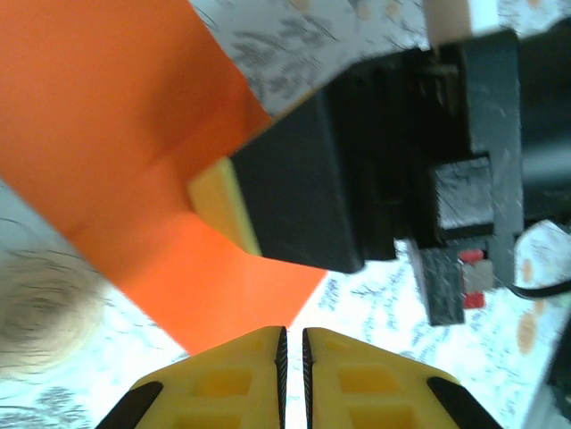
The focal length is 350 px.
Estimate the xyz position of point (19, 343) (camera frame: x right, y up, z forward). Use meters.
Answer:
(-0.086, -0.041, 0.110)

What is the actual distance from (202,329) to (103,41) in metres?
0.117

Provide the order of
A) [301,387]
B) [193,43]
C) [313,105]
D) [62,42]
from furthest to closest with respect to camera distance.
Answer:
1. [301,387]
2. [193,43]
3. [62,42]
4. [313,105]

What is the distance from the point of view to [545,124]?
0.088m

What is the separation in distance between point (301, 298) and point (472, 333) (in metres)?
0.165

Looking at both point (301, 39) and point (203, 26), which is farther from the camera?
point (301, 39)

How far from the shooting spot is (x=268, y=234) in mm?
113

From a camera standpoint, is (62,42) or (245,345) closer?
(245,345)

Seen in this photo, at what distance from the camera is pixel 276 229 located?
0.112 meters

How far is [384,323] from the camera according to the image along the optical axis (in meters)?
0.205

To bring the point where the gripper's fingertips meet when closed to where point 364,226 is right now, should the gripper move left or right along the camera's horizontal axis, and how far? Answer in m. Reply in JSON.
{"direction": "right", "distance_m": 0.023}

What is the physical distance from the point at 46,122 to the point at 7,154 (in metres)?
0.016

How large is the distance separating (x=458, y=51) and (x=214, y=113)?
10.6 cm

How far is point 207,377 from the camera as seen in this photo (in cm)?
6.6

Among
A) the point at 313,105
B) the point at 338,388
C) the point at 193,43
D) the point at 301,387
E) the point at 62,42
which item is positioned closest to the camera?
the point at 338,388

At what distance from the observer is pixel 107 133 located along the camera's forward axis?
12.7cm

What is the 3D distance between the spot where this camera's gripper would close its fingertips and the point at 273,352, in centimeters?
2.1

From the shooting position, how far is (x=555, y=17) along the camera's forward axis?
369mm

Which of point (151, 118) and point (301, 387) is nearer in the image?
point (151, 118)

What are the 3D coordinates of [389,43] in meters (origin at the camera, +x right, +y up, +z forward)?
(0.063, 0.108, 0.217)

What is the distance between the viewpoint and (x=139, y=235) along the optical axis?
13.2cm

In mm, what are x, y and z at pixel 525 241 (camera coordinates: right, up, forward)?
(216, -24, 314)

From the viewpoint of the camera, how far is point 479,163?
7.1 centimetres

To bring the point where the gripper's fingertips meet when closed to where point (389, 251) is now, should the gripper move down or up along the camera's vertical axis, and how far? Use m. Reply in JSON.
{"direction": "up", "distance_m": 0.022}

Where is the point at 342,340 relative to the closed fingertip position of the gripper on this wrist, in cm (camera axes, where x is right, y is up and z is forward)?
(1.0, 0.6, -1.5)

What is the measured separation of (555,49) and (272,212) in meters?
0.089

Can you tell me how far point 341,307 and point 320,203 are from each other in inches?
3.91
